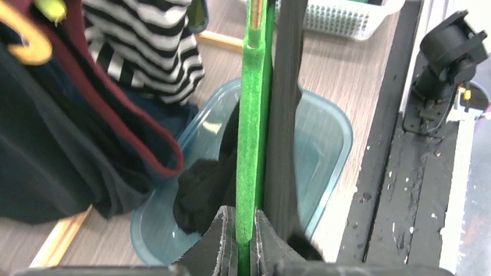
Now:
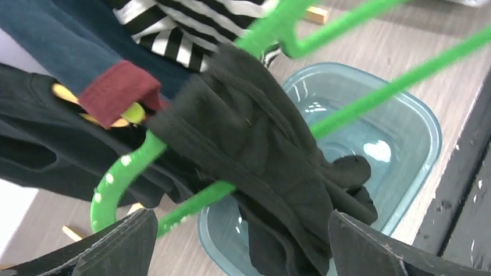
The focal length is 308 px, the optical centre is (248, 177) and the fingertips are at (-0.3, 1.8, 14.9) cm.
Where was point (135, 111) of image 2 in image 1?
[54, 3]
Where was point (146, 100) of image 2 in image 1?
out of view
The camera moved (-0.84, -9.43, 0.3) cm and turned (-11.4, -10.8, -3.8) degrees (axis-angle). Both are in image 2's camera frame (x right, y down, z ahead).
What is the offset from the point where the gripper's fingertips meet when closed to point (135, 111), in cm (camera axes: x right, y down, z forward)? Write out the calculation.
Match in image 1: (54, 3)
Lens distortion: small
Without the rotation = (54, 3) rotated by (11.4, 10.8, 3.8) degrees = (120, -78)
Parallax in y = -78 − 111 = -189 px
Pixels from centre = -78 − 177 = -255 px
Depth = (focal length × move down − pixels from centre × move ahead) / parallax = (308 × (-9.43) − (-255) × 0.3) / (-189) = (-2904.44 − (-76.5)) / (-189) = -2827.94 / (-189) = 15.0 cm
Right of the camera = (x − centre x) × depth / focal length = (135 − 248) × 15.0 / 308 = -5.5 cm
Down from the camera = (y − centre y) × depth / focal length = (111 − 177) × 15.0 / 308 = -3.2 cm
Offset = (right, down, depth) − fingertips = (-5.5, -3.2, 15.0) − (-0.3, 1.8, 14.9) = (-5.2, -5.0, 0.1) cm
Between the fingers? no
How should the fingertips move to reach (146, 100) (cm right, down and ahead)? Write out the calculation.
Match in image 1: out of view, so can't triangulate
Depth ≈ 15.8 cm
Right of the camera = (x − centre x) × depth / focal length = (146 − 248) × 15.8 / 308 = -5.2 cm
Down from the camera = (y − centre y) × depth / focal length = (100 − 177) × 15.8 / 308 = -4.0 cm
Offset = (right, down, depth) − fingertips = (-5.2, -4.0, 15.8) − (-0.3, 1.8, 14.9) = (-4.9, -5.8, 0.9) cm
Between the fingers? no
